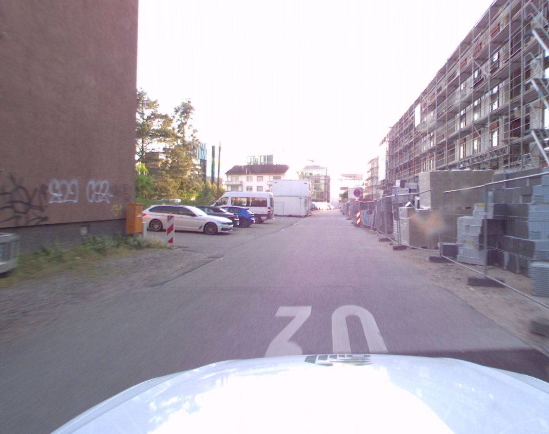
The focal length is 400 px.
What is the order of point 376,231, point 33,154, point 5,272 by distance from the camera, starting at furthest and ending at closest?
1. point 376,231
2. point 33,154
3. point 5,272

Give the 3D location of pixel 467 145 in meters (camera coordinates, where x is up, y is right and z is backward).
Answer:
(5.17, 14.16, -27.38)

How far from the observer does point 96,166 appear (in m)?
12.4

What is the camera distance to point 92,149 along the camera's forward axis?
39.8ft

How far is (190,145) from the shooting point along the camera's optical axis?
71.2 m

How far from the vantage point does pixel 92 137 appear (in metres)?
12.2

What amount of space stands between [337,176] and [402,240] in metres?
59.8

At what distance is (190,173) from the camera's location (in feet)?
225

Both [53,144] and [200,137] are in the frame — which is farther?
[200,137]

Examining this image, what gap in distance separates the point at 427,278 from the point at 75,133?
9648mm

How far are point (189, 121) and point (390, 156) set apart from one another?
3504 cm

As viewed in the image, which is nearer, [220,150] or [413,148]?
[220,150]

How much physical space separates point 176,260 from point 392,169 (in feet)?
161

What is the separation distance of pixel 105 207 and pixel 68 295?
581 centimetres

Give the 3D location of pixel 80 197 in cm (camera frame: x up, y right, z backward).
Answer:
(56, -512, -1175)

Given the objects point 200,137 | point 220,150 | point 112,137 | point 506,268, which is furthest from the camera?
point 200,137

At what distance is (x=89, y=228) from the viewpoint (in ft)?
40.2

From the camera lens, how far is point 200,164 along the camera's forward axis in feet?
233

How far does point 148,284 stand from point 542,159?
15301 millimetres

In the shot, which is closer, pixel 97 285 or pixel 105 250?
pixel 97 285

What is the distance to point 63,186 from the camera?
36.1 feet

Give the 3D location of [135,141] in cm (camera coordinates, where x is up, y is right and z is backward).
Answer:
(262, -466, -1467)

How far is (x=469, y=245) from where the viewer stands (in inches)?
410
